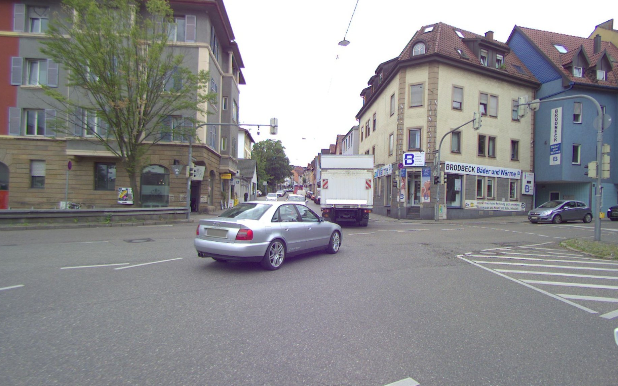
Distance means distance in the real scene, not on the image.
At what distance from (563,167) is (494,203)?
20.2ft

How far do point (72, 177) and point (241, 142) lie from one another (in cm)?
3909

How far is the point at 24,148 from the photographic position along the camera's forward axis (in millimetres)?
21905

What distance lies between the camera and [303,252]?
8.55m

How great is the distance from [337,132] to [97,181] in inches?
1675

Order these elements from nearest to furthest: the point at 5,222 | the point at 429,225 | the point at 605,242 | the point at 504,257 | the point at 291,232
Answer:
the point at 291,232 → the point at 504,257 → the point at 605,242 → the point at 5,222 → the point at 429,225

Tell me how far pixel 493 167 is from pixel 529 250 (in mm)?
19431

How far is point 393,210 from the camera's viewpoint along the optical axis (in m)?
25.4

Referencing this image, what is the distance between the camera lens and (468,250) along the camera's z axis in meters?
9.57

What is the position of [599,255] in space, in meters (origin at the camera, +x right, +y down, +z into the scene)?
(8.45, 1.75, 9.60)

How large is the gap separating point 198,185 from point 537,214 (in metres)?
22.4

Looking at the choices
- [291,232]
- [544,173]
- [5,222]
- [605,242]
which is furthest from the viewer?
[544,173]

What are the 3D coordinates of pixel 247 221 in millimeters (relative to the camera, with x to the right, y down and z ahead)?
(-1187, 522, 6372)

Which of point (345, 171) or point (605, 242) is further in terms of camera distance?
point (345, 171)

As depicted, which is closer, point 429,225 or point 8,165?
point 429,225

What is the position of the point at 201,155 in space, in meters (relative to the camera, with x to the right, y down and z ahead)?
(-7.38, -2.47, 22.77)

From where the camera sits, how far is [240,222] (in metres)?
6.20

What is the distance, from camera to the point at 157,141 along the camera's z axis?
22366mm

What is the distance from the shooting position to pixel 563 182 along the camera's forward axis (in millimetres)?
29126

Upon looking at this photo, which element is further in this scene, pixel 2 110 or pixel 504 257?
pixel 2 110

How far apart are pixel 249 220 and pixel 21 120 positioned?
2437 cm

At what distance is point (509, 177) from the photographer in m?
28.1

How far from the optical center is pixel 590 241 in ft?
37.8
